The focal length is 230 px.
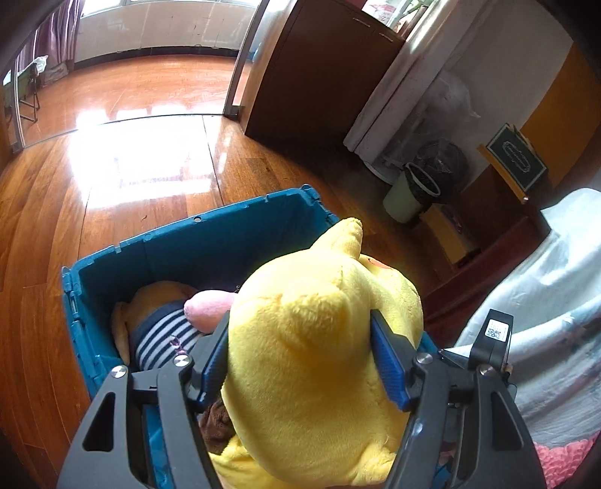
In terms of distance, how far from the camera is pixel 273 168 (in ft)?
2.995

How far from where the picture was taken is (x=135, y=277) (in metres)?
0.257

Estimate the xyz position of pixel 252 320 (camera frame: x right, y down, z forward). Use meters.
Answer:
(-0.018, 0.025, 0.086)

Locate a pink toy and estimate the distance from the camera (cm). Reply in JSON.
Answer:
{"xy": [210, 304], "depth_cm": 24.0}

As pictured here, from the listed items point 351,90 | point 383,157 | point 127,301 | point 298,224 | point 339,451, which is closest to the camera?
point 339,451

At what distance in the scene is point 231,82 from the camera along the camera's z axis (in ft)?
2.927

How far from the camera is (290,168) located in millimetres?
955

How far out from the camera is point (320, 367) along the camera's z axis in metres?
0.083

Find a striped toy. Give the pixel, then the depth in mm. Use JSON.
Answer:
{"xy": [161, 338], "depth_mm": 228}

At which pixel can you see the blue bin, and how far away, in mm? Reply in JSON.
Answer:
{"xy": [225, 229], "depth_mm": 330}

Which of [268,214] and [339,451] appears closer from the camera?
[339,451]

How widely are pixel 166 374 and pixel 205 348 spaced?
2.2 cm

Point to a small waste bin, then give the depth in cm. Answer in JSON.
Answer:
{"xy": [413, 195], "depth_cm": 91.4}

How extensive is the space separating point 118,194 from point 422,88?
1.365 meters

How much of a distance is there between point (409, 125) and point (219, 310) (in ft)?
4.203

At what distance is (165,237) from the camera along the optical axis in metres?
0.262

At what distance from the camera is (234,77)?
2.838 feet

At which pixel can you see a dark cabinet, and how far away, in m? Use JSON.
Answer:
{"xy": [315, 75], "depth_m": 0.817}

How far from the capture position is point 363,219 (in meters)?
0.953

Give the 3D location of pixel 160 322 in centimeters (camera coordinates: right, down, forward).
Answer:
(-17.2, 8.3, 23.8)

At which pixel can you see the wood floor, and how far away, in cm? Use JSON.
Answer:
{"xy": [124, 180], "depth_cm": 59.7}

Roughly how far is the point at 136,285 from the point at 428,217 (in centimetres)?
105.9

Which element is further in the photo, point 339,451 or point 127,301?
point 127,301
